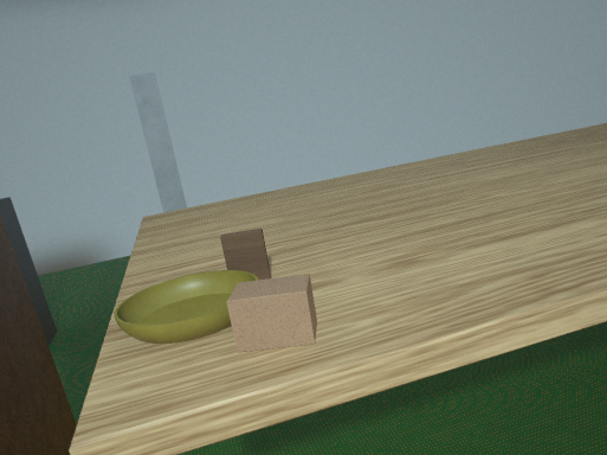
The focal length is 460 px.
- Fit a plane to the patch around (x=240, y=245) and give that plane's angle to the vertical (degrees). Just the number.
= 0
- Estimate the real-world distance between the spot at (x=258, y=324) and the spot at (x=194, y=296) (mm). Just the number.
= 180
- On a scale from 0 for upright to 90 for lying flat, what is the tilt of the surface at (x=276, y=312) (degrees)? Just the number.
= 0
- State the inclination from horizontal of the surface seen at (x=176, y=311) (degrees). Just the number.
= 0
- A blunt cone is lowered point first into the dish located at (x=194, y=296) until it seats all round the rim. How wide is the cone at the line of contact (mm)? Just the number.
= 139
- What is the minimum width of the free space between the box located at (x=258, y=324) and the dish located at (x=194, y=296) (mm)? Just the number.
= 8
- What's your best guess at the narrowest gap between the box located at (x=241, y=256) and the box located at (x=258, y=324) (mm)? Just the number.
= 132
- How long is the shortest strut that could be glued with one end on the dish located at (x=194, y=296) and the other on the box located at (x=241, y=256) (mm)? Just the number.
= 13
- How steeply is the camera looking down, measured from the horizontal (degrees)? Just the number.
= 12
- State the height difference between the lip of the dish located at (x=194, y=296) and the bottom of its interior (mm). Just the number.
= 23
